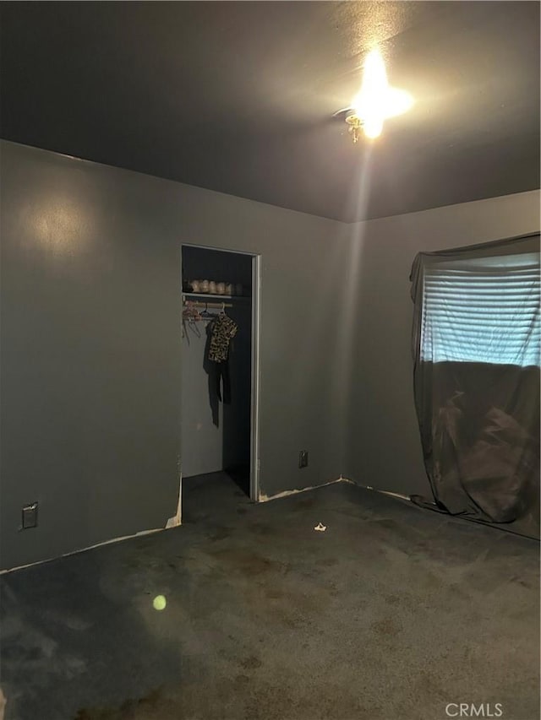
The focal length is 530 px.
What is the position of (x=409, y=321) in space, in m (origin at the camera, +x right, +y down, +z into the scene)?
(1.11, -0.31, 4.22)

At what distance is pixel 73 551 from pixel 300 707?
5.83ft

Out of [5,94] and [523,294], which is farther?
[523,294]

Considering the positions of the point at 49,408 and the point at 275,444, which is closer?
the point at 49,408

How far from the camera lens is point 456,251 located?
3.83 meters

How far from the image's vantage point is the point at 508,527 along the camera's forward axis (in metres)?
3.60

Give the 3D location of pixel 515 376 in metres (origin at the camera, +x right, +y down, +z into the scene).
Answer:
(1.63, 0.11, 3.52)

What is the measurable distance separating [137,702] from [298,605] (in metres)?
0.94

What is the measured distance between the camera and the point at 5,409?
2.86 m

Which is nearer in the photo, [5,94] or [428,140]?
[5,94]

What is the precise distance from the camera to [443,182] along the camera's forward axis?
3.31m

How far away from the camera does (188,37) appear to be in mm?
1705

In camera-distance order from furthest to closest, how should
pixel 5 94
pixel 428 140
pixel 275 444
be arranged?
pixel 275 444 → pixel 428 140 → pixel 5 94

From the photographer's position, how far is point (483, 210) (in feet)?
12.2

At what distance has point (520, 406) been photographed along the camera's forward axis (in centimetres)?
350

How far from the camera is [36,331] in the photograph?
2.95 m

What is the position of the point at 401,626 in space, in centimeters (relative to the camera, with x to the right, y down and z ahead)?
(61, 125, 246)

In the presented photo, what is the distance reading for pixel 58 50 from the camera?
1800mm

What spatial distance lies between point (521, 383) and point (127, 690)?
113 inches

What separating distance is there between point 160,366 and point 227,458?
6.09 feet

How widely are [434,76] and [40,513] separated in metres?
2.92

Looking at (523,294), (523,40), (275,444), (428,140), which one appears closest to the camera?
(523,40)

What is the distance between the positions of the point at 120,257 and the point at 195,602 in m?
2.03
